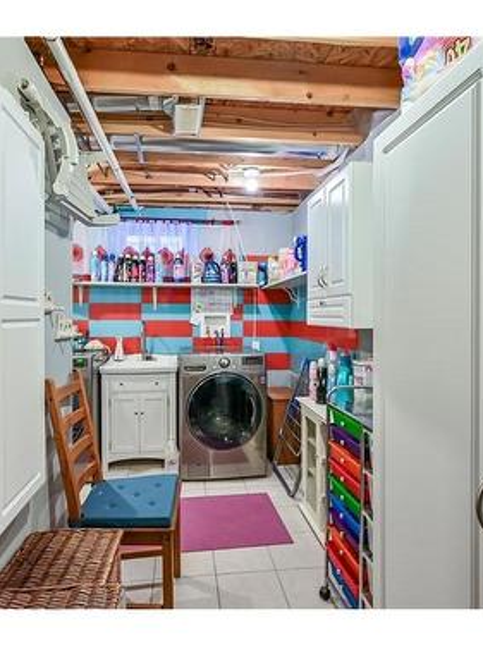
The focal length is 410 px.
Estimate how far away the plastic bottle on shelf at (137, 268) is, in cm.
415.2
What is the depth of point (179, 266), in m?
4.26
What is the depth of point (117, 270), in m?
4.15
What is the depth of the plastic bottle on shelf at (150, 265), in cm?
420.5
